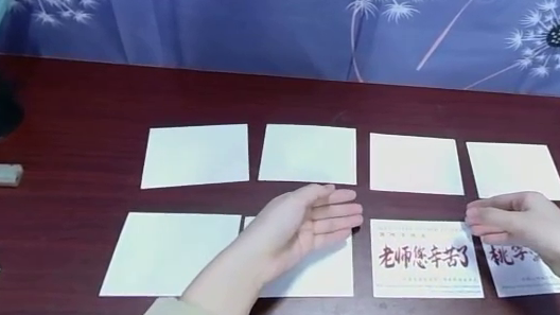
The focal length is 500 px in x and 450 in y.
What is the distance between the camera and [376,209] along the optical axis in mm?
556

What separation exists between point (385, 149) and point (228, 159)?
18.3 cm

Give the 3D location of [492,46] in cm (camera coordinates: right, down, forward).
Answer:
(27.0, -15.6, 59.8)

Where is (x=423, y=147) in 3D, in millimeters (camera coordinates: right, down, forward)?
(176, -11, 608)

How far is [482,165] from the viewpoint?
0.593 m

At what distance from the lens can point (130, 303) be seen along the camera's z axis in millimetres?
501

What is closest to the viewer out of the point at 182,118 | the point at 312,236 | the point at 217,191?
the point at 312,236

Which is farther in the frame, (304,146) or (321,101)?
(321,101)

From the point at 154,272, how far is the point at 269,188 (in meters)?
0.141

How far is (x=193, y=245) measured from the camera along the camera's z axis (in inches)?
20.77

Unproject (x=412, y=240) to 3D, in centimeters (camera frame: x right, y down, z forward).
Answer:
(13.9, 9.8, 53.5)

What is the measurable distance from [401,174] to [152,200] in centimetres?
27.0

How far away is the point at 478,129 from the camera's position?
628 mm

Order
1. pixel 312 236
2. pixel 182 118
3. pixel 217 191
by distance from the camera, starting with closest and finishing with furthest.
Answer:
pixel 312 236 < pixel 217 191 < pixel 182 118

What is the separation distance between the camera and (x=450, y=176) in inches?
22.92

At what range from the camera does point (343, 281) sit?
0.508 metres

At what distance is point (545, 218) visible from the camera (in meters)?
0.424

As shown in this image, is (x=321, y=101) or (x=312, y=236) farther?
(x=321, y=101)

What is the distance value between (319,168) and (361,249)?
0.114m

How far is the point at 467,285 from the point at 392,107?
10.64 inches

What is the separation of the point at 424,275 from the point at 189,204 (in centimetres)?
25.2

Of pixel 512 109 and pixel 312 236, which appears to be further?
pixel 512 109

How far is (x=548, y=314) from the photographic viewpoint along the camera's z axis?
485 millimetres
